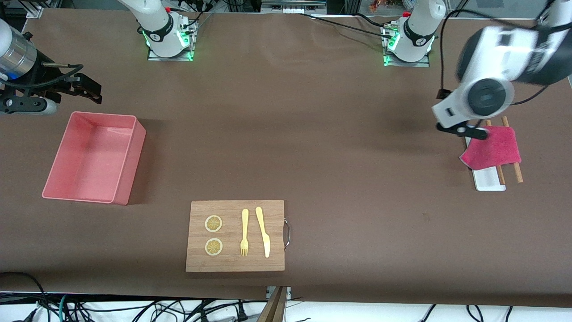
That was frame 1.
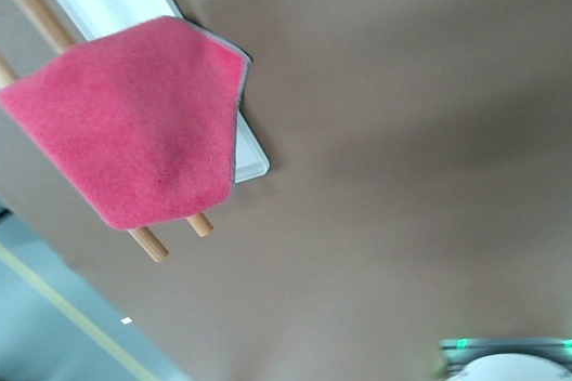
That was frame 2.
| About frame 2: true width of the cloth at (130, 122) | 18 centimeters |
